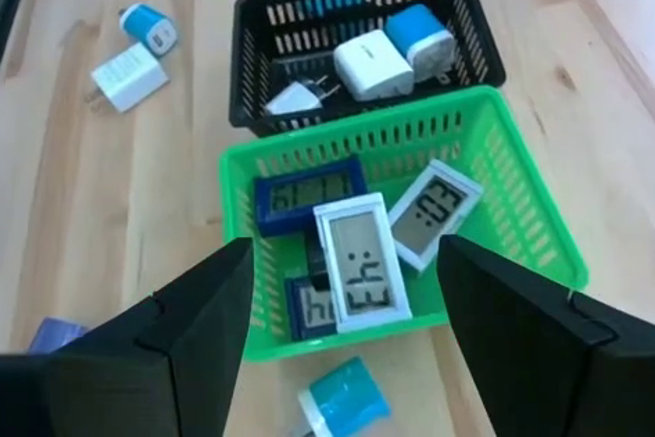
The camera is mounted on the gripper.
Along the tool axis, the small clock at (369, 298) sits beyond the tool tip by 8 centimetres.
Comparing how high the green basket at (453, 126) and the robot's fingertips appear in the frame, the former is higher.
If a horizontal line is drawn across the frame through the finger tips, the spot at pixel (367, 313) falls below it.
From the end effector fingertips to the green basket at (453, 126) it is 17 centimetres.
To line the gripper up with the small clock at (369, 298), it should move 2 centimetres to the right and 7 centimetres down.
